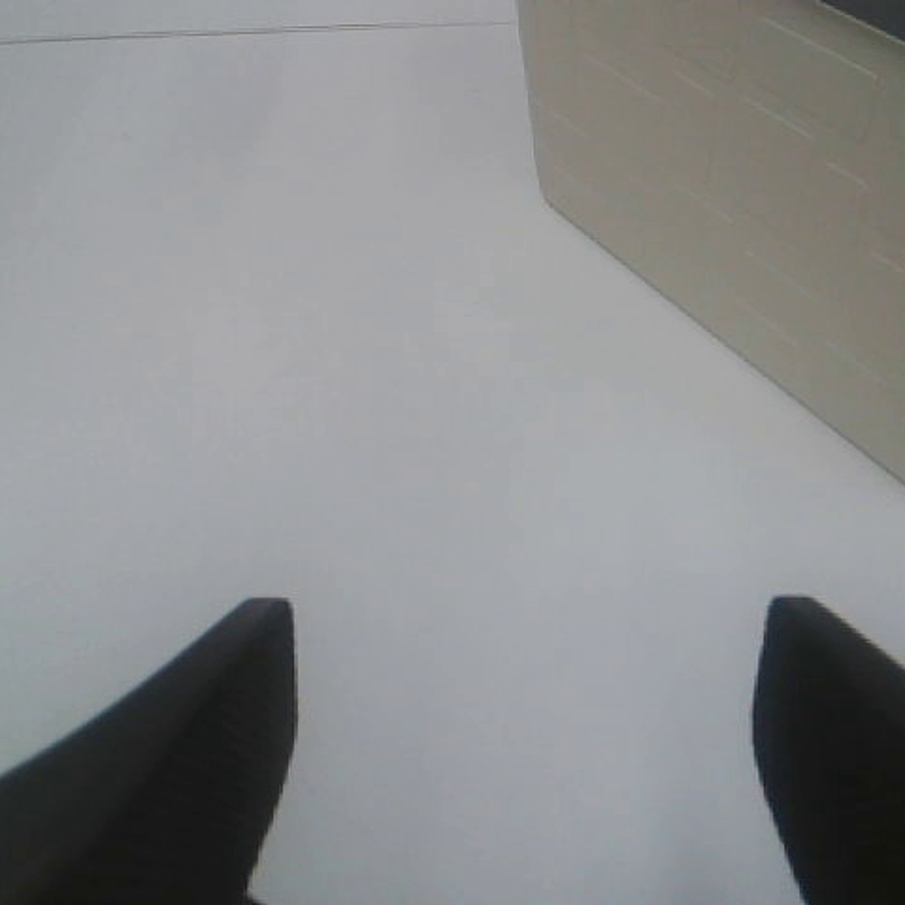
- What direction, left or right, puts the gripper in line with the beige bin at (826, 247)?
- Right
- how far is the beige bin at (826, 247) in front of gripper along the direction its pointing
Answer in inches.
- 10.3 inches
